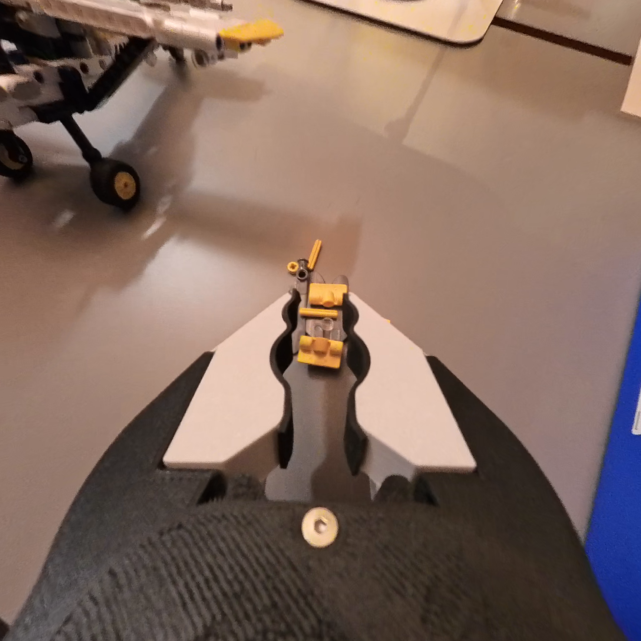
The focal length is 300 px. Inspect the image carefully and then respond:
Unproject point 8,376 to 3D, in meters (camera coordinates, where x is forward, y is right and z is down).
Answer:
(0.171, -0.178, 0.032)

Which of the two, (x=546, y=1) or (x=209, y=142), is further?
(x=546, y=1)

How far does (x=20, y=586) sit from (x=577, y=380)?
30.4cm

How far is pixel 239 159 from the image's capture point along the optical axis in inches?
9.38

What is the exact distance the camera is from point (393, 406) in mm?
76

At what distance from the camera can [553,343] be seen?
0.18 m

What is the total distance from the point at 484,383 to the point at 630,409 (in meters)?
0.07

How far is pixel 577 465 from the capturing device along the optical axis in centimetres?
15.9

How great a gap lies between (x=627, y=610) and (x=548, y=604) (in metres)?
0.13

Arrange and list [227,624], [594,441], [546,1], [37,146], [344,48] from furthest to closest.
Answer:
[546,1]
[344,48]
[37,146]
[594,441]
[227,624]

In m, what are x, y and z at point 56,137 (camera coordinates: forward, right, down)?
(0.244, -0.214, -0.149)

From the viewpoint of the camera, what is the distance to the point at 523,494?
0.191 feet

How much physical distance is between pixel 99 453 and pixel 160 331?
0.07 meters

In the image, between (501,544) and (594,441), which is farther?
(594,441)

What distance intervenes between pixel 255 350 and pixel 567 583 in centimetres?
8.3

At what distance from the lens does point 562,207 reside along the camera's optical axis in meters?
0.23

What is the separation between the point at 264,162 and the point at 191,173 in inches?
2.23

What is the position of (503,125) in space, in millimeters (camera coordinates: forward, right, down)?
(258, 159, -170)

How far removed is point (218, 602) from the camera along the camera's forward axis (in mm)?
42

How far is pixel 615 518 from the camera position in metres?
0.14

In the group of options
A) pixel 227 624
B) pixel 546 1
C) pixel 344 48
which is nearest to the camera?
pixel 227 624

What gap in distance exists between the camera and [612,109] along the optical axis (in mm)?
268

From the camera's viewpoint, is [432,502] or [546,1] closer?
[432,502]
